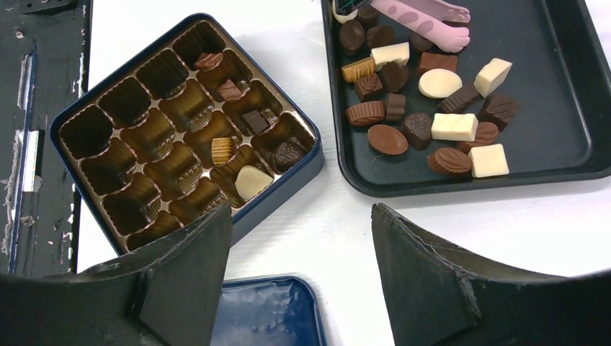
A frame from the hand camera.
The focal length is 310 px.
If the gold compartment liner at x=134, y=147 were slid left in the camera's view with the gripper held still, would the two get closer?
1. no 2. yes

1

Suppose a robot must pull the black tray at x=535, y=32, not push it, so it ends up further off-centre in the image. Which side of the black tray at x=535, y=32 should the gripper hold, left or right?
1. left 2. right

2

Fill the blank with right or left so the sentence is correct for the camera view: 'The gripper is not to the ___ of the gold compartment liner.'
1. right 2. left

2

